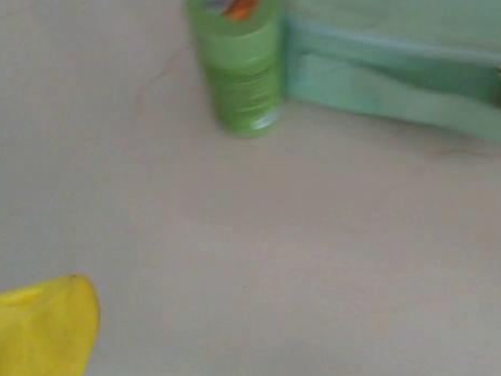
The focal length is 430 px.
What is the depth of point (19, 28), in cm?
34.2
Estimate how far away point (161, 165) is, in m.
0.290
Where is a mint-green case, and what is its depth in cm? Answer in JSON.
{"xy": [477, 7], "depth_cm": 25.0}
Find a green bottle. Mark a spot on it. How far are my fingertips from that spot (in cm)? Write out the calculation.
Where the fingertips would meet: pixel (309, 296), depth: about 9.4 cm
Green bottle: pixel (233, 7), depth: about 21.8 cm
Forward = object depth - fingertip depth = 21.8 - 9.4 = 12.4 cm
Right of the fingertips: about -3.7 cm
Down from the fingertips: about -10.1 cm
Total distance = sqrt(forward^2 + right^2 + down^2) = sqrt(12.4^2 + (-3.7)^2 + (-10.1)^2) = 16.4 cm
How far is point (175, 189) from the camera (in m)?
0.283
